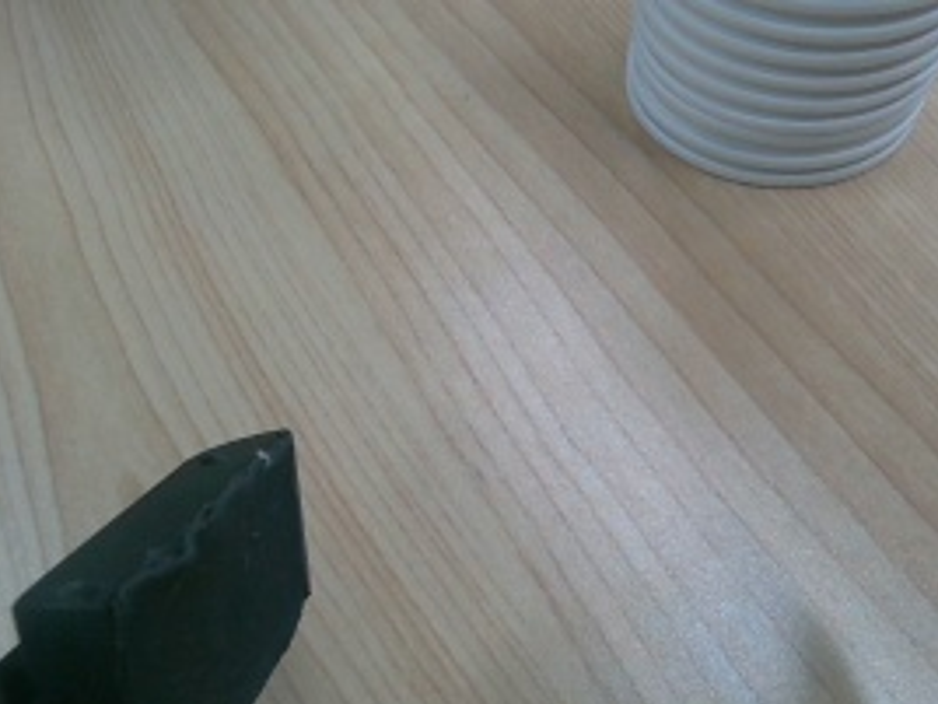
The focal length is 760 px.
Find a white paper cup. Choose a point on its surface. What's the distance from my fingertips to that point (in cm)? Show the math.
Where the fingertips would meet: at (625, 464), depth ≈ 11.2 cm
White paper cup: at (782, 85), depth ≈ 15.4 cm
Ahead = object depth - fingertip depth = 15.4 - 11.2 = 4.2 cm
Right of the fingertips ≈ 3.5 cm
Down from the fingertips ≈ -7.4 cm
Straight-line distance = √(ahead² + right² + down²) = √(4.2² + 3.5² + (-7.4)²) = 9.2 cm
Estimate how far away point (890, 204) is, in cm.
17.3
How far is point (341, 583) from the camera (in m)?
0.13
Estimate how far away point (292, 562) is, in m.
0.09
